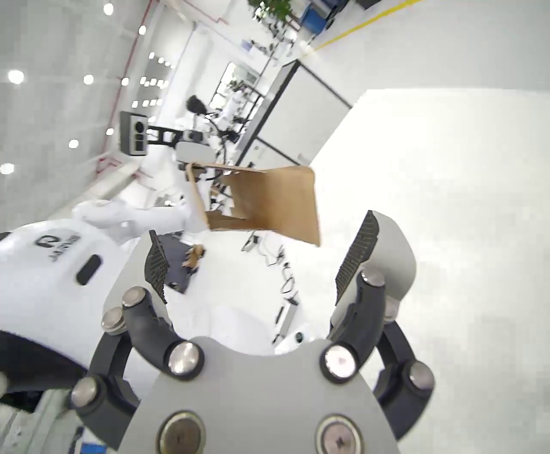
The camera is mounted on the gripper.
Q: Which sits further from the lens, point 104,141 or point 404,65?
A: point 104,141
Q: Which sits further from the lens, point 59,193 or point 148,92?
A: point 148,92
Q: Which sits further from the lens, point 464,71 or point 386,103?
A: point 464,71
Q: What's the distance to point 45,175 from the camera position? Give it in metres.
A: 4.14
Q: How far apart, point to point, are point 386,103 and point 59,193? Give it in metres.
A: 6.73
